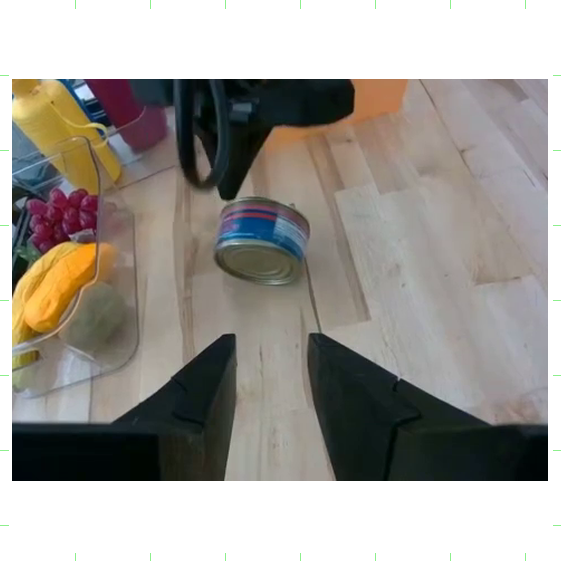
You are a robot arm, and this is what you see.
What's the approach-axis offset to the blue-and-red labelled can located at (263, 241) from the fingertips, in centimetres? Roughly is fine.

19cm

